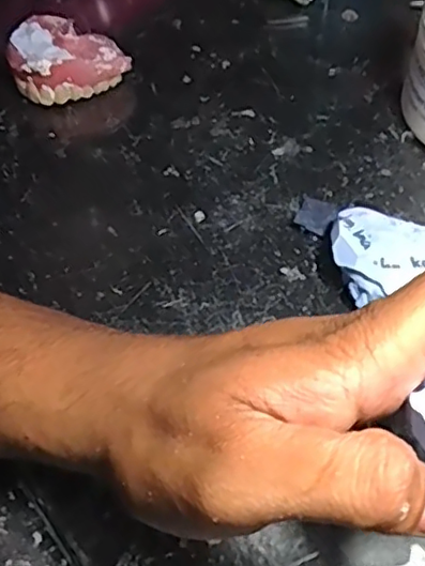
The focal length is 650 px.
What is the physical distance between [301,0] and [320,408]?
32.4 cm

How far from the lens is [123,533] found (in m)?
0.233

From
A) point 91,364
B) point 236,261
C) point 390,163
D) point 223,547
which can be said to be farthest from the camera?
point 390,163

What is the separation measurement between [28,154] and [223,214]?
10.6cm

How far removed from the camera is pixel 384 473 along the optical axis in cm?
13.6

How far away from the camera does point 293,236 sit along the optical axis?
1.012 ft

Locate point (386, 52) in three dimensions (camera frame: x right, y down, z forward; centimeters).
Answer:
(10.4, -13.6, 39.0)

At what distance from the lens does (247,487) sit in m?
0.143

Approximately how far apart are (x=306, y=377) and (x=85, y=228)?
185mm

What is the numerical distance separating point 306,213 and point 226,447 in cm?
18.6

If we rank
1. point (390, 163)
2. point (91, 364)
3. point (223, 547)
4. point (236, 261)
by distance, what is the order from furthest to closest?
1. point (390, 163)
2. point (236, 261)
3. point (223, 547)
4. point (91, 364)

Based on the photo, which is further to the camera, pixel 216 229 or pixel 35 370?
pixel 216 229

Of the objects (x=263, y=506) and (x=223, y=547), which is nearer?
(x=263, y=506)

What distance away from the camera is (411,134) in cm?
34.6

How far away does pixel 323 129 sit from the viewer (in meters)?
0.352

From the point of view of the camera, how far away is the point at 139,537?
23.1 centimetres

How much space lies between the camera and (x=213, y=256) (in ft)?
0.997

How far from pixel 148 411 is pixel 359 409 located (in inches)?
2.18

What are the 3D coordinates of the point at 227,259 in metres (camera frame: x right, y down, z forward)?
(0.007, -0.011, 0.303)

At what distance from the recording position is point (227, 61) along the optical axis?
38.3cm

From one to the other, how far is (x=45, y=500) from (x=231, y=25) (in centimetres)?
29.5

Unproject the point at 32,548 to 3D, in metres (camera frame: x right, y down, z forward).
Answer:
(-0.065, 0.096, 0.233)

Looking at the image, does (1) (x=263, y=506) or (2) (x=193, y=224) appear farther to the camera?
(2) (x=193, y=224)
